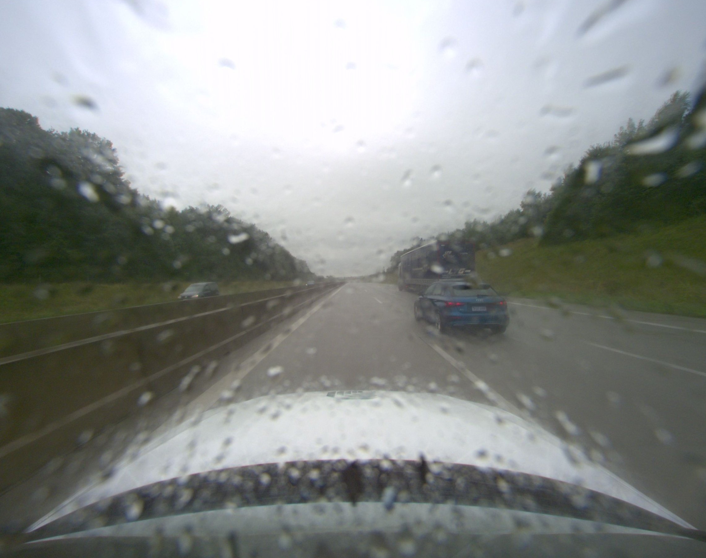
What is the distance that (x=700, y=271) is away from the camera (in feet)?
50.2

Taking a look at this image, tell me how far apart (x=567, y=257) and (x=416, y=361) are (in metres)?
31.1

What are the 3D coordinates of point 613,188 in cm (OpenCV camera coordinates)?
(2297, -784, 2687)

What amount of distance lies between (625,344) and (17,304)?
3624 centimetres

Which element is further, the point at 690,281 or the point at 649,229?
the point at 649,229

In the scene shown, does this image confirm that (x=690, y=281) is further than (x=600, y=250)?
No

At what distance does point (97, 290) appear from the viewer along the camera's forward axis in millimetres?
32408

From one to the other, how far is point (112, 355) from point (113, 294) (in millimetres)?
39030

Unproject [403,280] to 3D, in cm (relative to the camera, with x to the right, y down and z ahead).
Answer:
(563, 13, 3365)

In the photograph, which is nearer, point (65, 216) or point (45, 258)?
point (45, 258)

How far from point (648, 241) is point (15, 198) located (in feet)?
220

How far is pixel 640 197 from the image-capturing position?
27.7m

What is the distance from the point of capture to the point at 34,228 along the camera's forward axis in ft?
121

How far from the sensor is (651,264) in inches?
740

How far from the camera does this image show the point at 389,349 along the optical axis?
252 inches

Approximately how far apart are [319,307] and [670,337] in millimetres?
12775

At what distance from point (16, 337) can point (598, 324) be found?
44.9 feet

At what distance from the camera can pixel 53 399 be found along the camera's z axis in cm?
264

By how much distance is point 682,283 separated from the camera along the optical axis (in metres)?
14.9

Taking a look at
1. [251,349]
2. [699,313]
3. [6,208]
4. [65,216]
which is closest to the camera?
[251,349]

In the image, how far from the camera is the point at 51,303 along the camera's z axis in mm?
25413

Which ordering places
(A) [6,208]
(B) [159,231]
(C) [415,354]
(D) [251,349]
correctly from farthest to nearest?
(B) [159,231]
(A) [6,208]
(D) [251,349]
(C) [415,354]

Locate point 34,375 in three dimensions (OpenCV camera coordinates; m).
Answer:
(-2.72, 0.81, 2.51)
